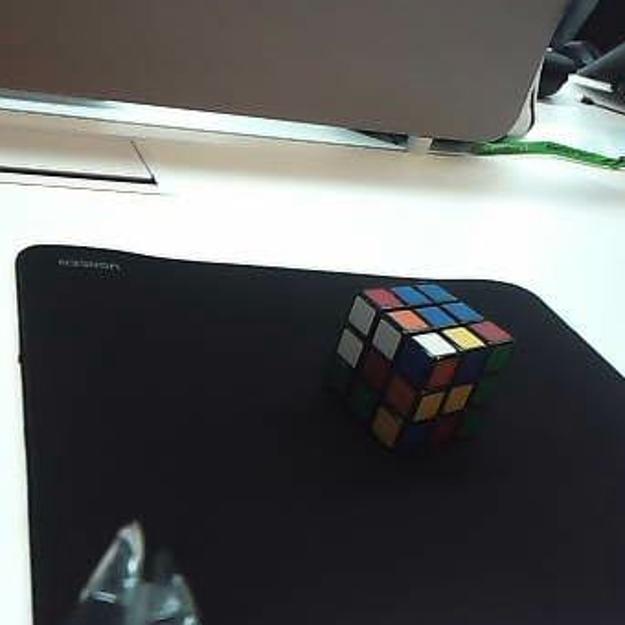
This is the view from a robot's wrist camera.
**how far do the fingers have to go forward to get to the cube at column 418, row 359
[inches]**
~9.7 in

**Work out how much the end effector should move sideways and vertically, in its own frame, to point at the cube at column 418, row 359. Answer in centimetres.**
9.7 cm to the right, then 14.8 cm down

